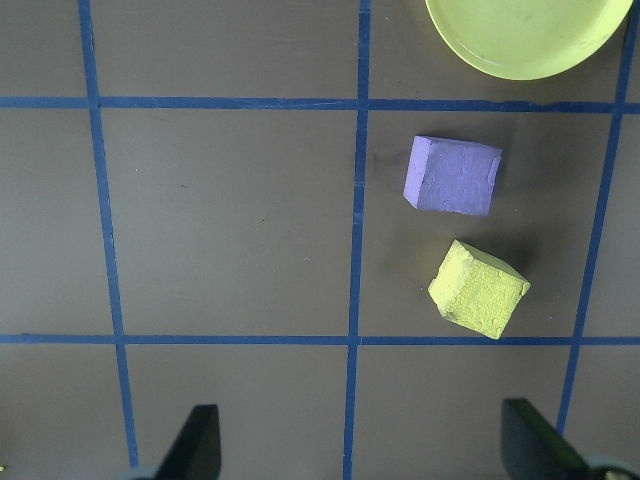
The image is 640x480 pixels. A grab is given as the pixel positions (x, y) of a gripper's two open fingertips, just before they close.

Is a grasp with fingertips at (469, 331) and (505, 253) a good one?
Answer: Yes

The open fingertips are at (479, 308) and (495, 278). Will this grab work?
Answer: No

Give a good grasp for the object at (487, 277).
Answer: [[455, 329], [502, 247]]

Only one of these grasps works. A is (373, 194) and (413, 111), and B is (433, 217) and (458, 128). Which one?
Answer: B

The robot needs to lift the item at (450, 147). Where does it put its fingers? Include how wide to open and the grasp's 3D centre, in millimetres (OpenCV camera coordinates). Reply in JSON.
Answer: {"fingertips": [[440, 214], [455, 131]], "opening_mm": 75, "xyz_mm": [110, -58, 409]}

